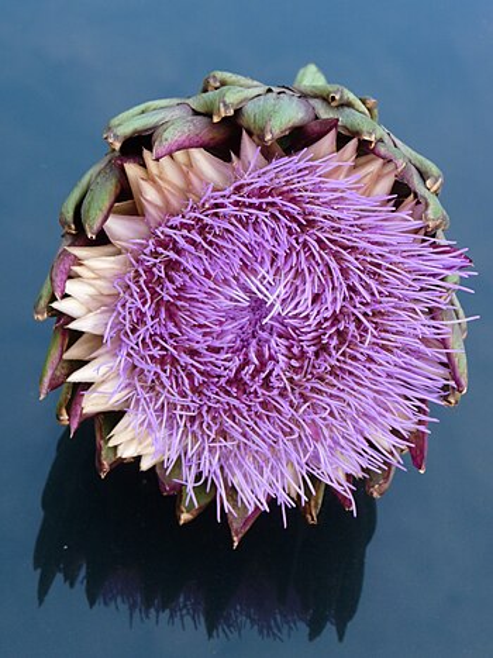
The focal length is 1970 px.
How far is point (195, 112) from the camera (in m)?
0.516
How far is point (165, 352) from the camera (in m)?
0.529
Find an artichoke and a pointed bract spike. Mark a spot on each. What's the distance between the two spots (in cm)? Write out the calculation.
Artichoke: at (255, 298), depth ≈ 52.8 cm
Pointed bract spike: at (144, 124), depth ≈ 51.4 cm
Gap in the image plane ≈ 5.4 cm
Depth gap = 52.8 - 51.4 = 1.4 cm
Total distance = sqrt(gap in the image plane^2 + depth gap^2) = sqrt(5.4^2 + 1.4^2) = 5.6 cm
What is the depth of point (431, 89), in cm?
69.3
